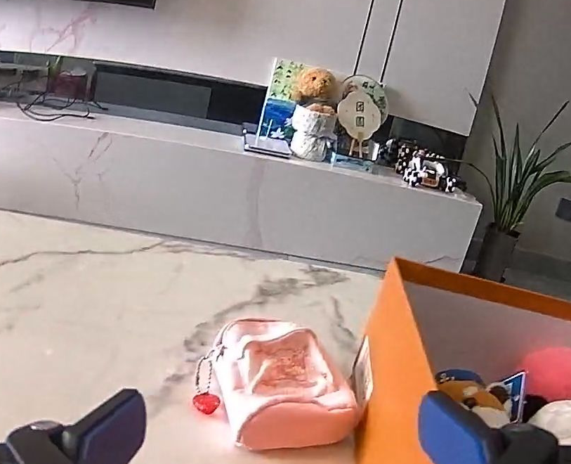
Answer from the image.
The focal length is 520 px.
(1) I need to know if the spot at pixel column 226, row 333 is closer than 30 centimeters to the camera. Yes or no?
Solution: No.
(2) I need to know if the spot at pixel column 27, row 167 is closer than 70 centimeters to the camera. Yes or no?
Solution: No.
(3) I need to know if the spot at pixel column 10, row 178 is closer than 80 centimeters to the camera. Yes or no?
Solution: No.
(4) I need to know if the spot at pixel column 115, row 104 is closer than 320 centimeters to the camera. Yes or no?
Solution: Yes.
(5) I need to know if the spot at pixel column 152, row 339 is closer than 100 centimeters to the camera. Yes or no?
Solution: Yes.
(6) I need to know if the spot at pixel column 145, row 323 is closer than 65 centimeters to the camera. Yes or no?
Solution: Yes.
